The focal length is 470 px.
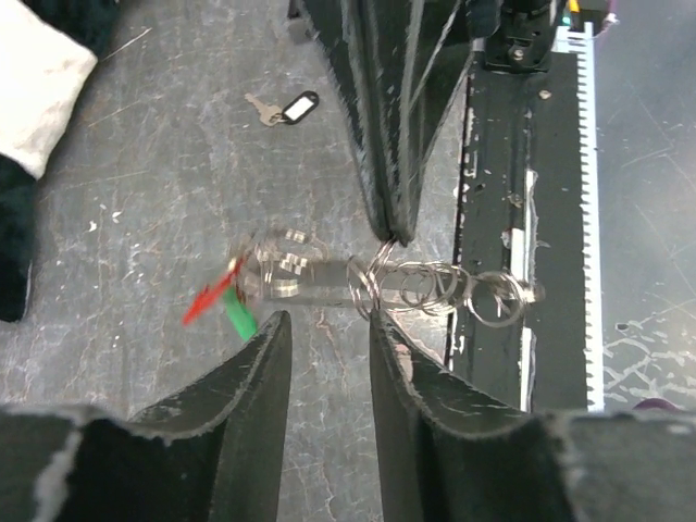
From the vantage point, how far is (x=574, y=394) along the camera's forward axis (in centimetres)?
38.9

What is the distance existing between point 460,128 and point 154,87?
1.092 feet

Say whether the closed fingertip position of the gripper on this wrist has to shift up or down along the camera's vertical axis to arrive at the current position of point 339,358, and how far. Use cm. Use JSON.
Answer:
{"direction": "down", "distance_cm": 6.5}

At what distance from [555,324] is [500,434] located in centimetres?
40.7

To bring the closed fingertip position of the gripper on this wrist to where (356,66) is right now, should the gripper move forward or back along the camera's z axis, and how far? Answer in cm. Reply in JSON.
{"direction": "back", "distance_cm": 2.3}

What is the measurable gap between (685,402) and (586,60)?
1.165 ft

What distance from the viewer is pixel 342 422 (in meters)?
0.387

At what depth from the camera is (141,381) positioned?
400 millimetres

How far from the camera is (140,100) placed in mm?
503

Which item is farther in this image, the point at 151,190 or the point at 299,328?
the point at 151,190

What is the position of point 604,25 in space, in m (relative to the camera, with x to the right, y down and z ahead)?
(0.284, -0.262, 0.527)

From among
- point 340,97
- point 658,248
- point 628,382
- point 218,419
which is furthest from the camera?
point 658,248

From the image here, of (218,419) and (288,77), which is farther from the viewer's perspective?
(288,77)

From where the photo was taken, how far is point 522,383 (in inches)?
15.49

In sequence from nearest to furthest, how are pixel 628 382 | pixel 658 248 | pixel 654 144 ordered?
1. pixel 628 382
2. pixel 658 248
3. pixel 654 144

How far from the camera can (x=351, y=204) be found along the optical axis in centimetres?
45.6

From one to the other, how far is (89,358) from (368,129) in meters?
0.382

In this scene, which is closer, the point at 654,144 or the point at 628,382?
the point at 628,382

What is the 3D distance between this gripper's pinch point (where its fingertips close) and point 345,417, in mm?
264

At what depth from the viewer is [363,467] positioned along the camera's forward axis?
37.5cm

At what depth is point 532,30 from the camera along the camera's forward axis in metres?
0.511

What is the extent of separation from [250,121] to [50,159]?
213 mm

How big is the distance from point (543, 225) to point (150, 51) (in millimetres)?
463

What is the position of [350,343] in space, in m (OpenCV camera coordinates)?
(0.002, 0.071, 0.410)

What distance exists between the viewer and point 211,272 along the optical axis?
0.434 meters

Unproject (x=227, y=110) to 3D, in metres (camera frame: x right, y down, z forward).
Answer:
(-0.128, -0.160, 0.497)

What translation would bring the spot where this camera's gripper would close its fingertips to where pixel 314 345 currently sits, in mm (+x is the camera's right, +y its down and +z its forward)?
(-23, 54, 261)
